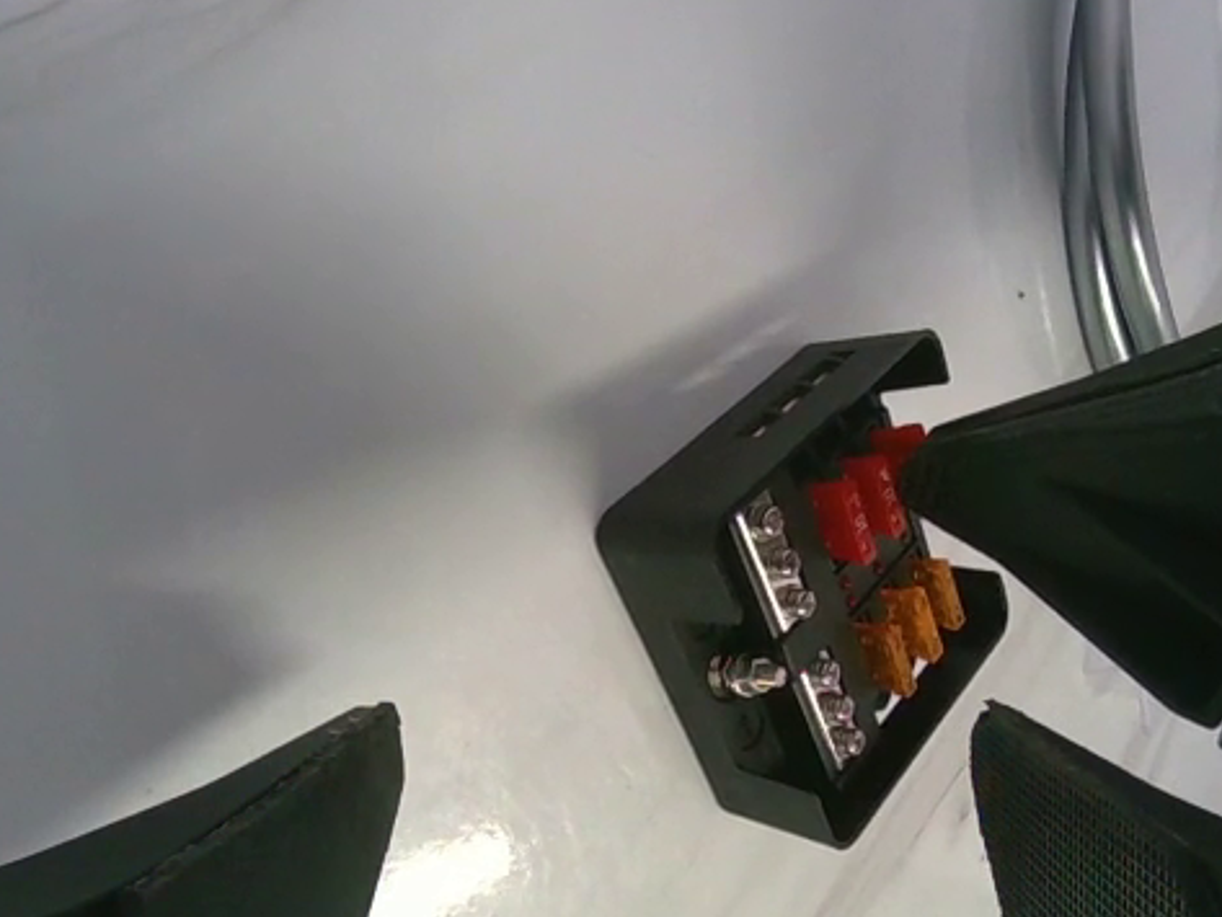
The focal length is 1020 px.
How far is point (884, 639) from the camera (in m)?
0.221
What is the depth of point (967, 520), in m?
0.215
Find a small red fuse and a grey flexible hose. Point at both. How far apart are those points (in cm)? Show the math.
Small red fuse: at (835, 499), depth ~ 21.0 cm
Grey flexible hose: at (1125, 306), depth ~ 33.7 cm
Difference across the image ~ 14.0 cm
Depth difference = 33.7 - 21.0 = 12.7 cm
Straight-line distance = sqrt(difference across the image**2 + depth difference**2) = sqrt(14.0**2 + 12.7**2) = 18.9 cm
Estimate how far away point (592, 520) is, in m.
0.202
